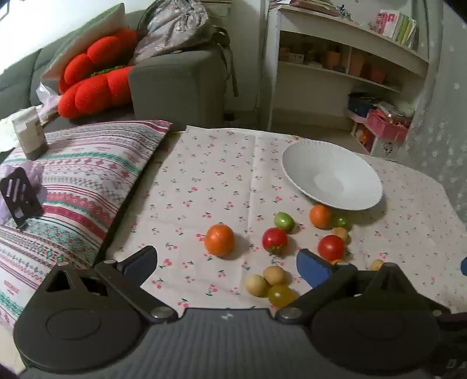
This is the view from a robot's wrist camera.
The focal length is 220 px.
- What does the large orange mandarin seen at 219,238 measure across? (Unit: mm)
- 40 millimetres
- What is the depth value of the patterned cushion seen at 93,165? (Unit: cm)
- 33.3 centimetres
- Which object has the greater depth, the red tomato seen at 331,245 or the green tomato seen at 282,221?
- The green tomato
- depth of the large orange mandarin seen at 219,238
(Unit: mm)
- 273 millimetres
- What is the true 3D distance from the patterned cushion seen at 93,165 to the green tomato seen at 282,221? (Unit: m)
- 0.336 metres
